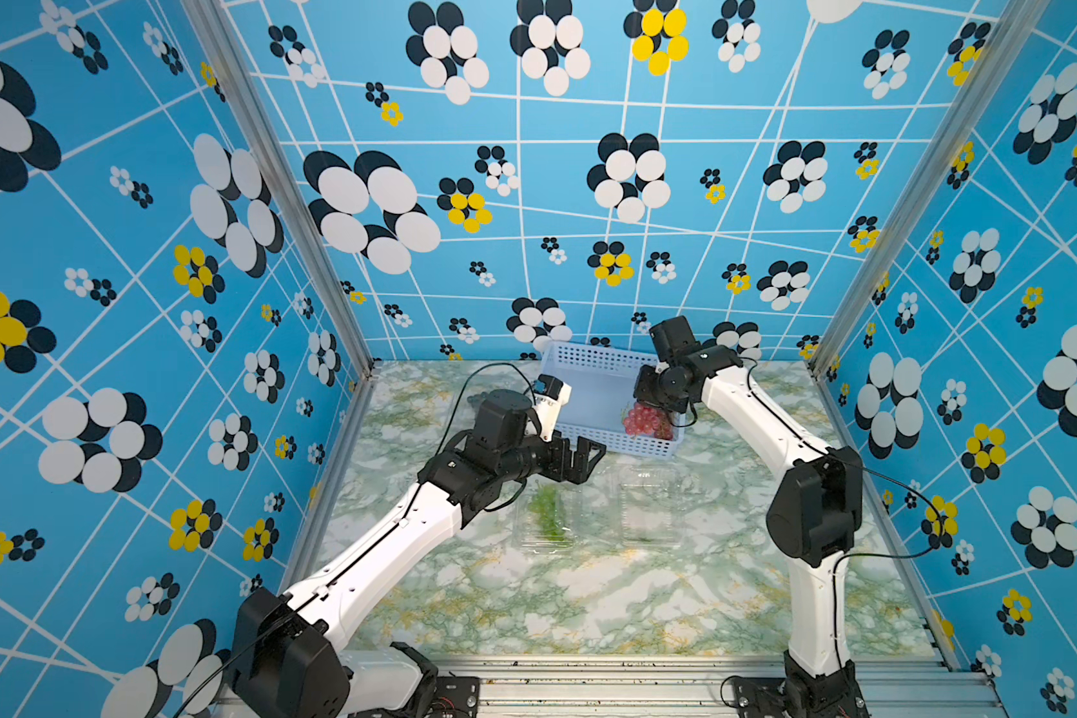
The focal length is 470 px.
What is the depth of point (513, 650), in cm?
80.7
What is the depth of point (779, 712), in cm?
74.0
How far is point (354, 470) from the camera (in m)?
1.038
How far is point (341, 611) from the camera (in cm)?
42.4
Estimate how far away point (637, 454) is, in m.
1.047
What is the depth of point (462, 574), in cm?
88.9
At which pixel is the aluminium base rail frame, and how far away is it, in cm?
(533, 715), 74.4 cm
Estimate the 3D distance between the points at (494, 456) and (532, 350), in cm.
69.1
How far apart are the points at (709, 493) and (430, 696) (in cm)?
63.3
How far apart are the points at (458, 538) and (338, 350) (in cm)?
56.2
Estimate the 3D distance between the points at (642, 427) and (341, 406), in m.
0.743
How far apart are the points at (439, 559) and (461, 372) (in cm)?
48.8
